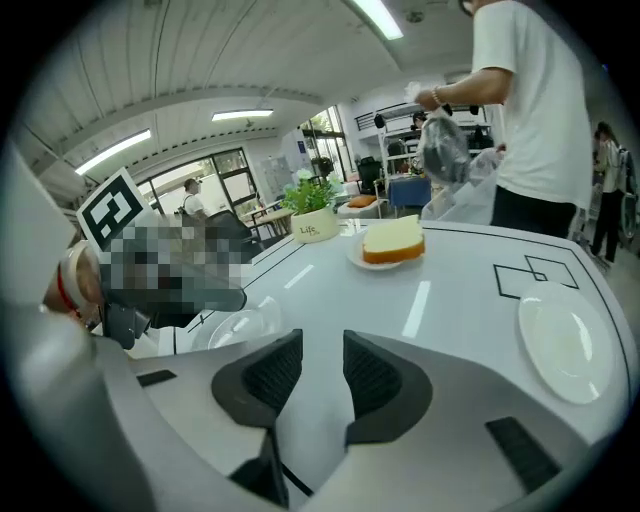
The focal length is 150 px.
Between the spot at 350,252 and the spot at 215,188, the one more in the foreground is the spot at 350,252.
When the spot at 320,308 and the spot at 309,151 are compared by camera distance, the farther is the spot at 309,151.
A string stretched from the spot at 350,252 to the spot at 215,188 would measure 450.0 cm.
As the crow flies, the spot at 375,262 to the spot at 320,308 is 10.6 cm.
